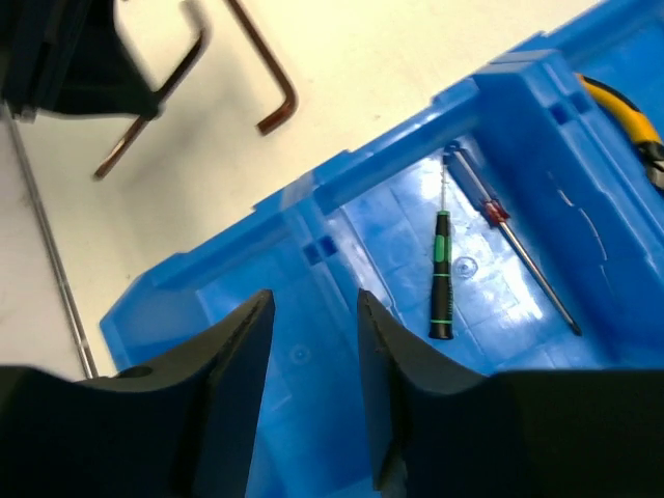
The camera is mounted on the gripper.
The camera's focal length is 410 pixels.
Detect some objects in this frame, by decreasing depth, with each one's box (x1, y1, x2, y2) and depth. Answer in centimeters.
green black screwdriver: [428, 161, 453, 339]; 30.6 cm
yellow black pliers: [577, 75, 664, 191]; 28.4 cm
blue plastic bin: [102, 0, 664, 498]; 22.8 cm

